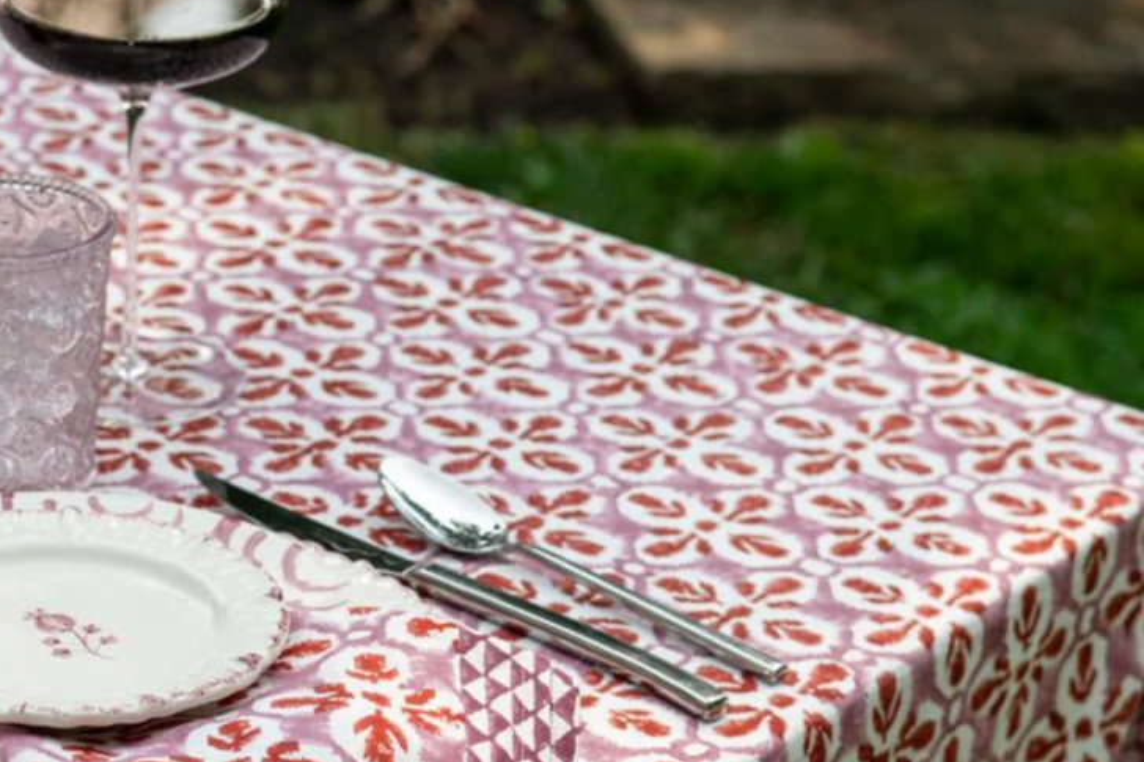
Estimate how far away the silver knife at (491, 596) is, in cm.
163.7
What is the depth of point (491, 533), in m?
1.68
